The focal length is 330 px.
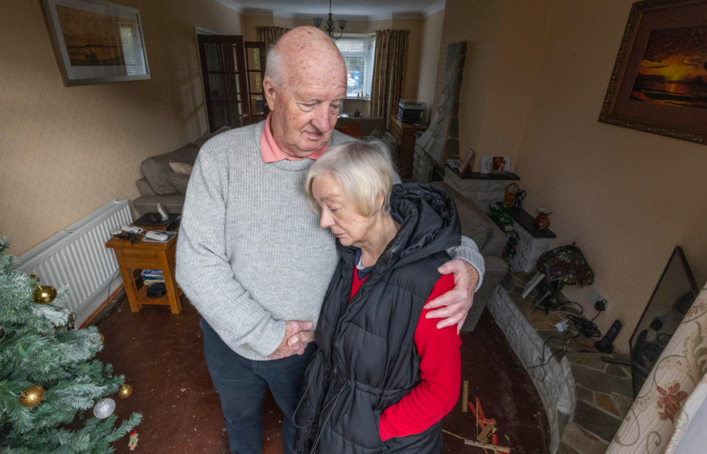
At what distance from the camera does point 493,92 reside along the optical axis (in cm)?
287

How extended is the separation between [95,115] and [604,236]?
3.50 m

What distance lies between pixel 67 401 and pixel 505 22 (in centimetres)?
346

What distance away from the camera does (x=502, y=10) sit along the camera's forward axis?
2.62 metres

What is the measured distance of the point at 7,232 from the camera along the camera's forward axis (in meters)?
1.73

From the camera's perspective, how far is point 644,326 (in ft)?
5.23

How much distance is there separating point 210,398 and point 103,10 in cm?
287

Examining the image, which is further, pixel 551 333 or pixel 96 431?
pixel 551 333

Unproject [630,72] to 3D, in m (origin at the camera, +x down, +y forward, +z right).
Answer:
(-0.85, 1.89, 1.53)

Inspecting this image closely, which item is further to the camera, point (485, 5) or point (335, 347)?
point (485, 5)

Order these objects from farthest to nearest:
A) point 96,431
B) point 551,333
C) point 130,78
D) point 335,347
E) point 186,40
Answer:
point 186,40, point 130,78, point 551,333, point 96,431, point 335,347

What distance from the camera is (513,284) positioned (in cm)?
250

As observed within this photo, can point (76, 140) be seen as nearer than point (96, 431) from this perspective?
No

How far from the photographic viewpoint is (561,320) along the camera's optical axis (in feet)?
7.07

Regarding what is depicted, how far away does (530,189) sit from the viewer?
2880mm

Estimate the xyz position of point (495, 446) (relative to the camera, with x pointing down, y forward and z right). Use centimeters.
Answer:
(107, 168, 69)

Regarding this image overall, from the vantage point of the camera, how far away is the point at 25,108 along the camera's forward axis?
71.1 inches

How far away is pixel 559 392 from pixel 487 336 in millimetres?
610

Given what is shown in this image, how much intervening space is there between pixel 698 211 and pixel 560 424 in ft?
3.83

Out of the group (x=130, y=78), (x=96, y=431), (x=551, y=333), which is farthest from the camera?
(x=130, y=78)

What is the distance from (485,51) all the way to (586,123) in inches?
47.6

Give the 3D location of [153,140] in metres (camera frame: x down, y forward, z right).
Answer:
(-0.85, 3.20, -1.97)

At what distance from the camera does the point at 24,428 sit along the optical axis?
3.35 ft
